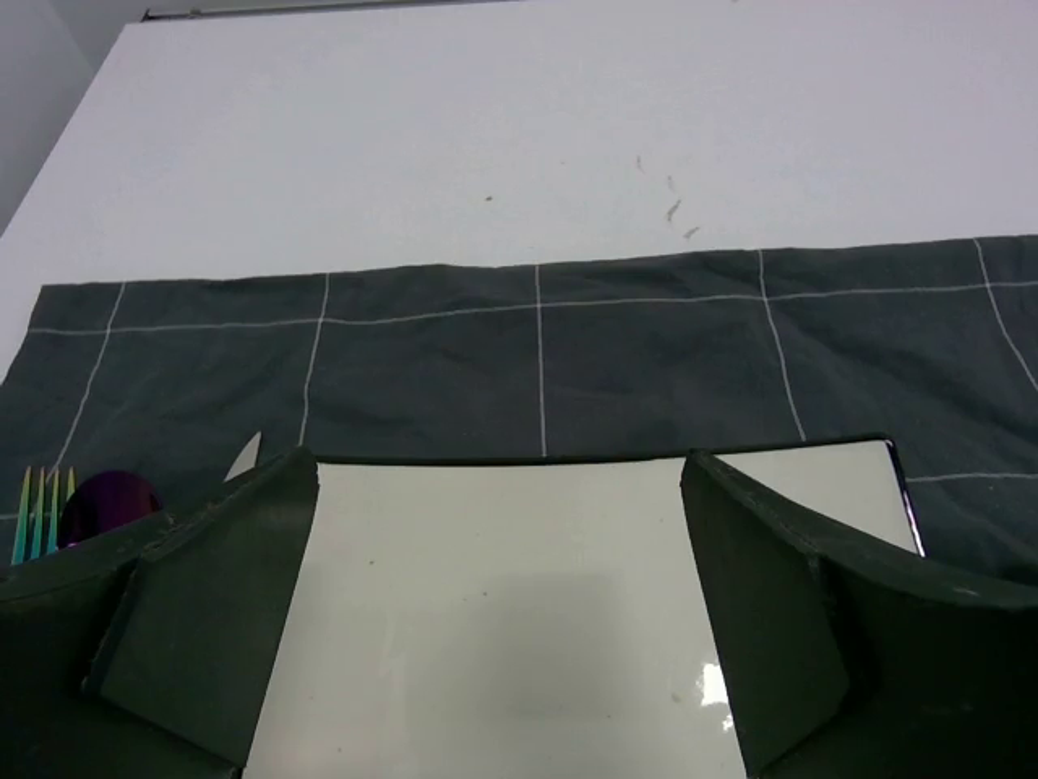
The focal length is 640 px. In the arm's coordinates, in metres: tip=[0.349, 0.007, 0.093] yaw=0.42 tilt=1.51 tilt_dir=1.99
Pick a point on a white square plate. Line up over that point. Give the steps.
White square plate: pixel (519, 599)
Where the gripper would land: (516, 584)
Offset right in the picture: about 0.001 m
Offset up in the picture: about -0.005 m
Picture right, in the arm's axes = (cos(yaw), sin(yaw)) = (cos(0.42), sin(0.42)) = (0.913, 0.408)
Picture up, in the arm's axes = (-sin(yaw), cos(yaw)) = (-0.408, 0.913)
Move = offset right * picture right + offset up * picture up = 0.001 * (0.913, 0.408) + (-0.005) * (-0.408, 0.913) = (0.003, -0.004) m
Target = tip + move = (0.349, 0.007) + (0.003, -0.004) = (0.352, 0.003) m
Length of the move = sqrt(0.003^2 + (-0.004)^2) = 0.005 m
Lined up already (within 0.02 m)? 0.005 < 0.02, so yes
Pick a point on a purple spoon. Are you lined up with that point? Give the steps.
Purple spoon: pixel (101, 499)
Where the gripper would land: (516, 584)
Offset right in the picture: about -0.145 m
Offset up in the picture: about 0.029 m
Picture right, in the arm's axes = (cos(yaw), sin(yaw)) = (cos(0.42), sin(0.42)) = (0.913, 0.408)
Picture up, in the arm's axes = (-sin(yaw), cos(yaw)) = (-0.408, 0.913)
Move = offset right * picture right + offset up * picture up = -0.145 * (0.913, 0.408) + 0.029 * (-0.408, 0.913) = (-0.144, -0.033) m
Target = tip + move = (0.349, 0.007) + (-0.144, -0.033) = (0.205, -0.026) m
Length of the move = sqrt((-0.144)^2 + (-0.033)^2) = 0.148 m
Lined up (within 0.02 m)? 0.148 >= 0.02, so no
